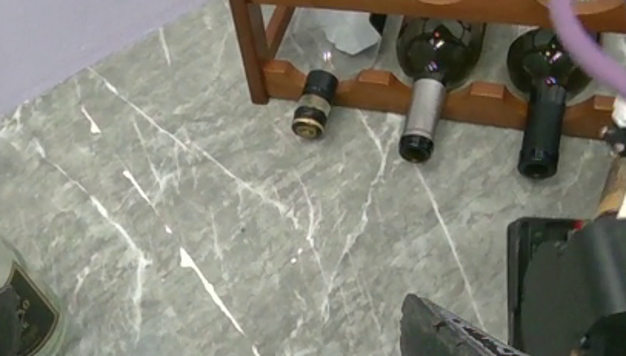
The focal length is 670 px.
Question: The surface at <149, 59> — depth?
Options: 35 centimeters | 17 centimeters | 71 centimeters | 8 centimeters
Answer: 71 centimeters

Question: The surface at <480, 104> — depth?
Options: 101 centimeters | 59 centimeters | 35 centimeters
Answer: 59 centimeters

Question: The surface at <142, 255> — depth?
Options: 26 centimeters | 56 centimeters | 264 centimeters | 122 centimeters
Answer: 56 centimeters

